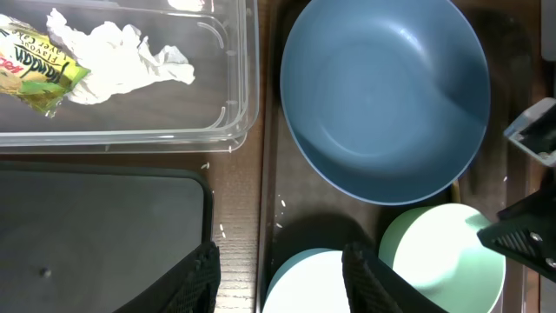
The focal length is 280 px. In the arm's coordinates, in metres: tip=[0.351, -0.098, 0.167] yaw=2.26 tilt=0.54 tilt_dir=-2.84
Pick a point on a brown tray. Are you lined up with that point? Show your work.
Brown tray: at (319, 220)
Going straight down, the gripper lands at: (238, 199)
Gap right in the image ≈ 0.080 m
Gap up in the image ≈ -0.021 m
Image right, in the arm's axes = (cos(yaw), sin(yaw)) = (cos(2.26), sin(2.26)) = (-0.636, 0.772)
Image up, in the arm's axes = (-sin(yaw), cos(yaw)) = (-0.772, -0.636)
Move = gap right × image right + gap up × image up = 0.080 × (-0.636, 0.772) + (-0.021) × (-0.772, -0.636) = (-0.035, 0.075) m
New position = tip + move = (0.351, -0.098) + (-0.035, 0.075) = (0.316, -0.023) m
Distance to move = √((-0.035)² + 0.075²) = 0.083 m
Lined up (within 0.02 m)? 0.083 ≥ 0.02, so no
